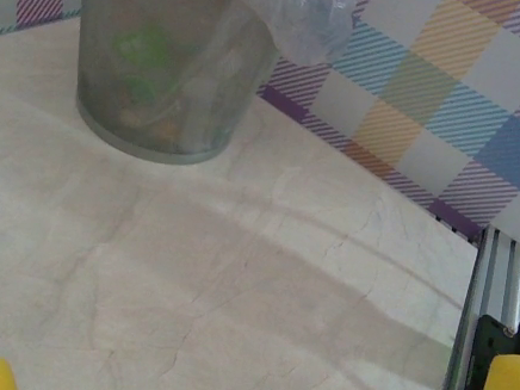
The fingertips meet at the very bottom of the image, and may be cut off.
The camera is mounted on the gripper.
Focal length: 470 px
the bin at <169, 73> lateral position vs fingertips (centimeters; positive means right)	-7.9
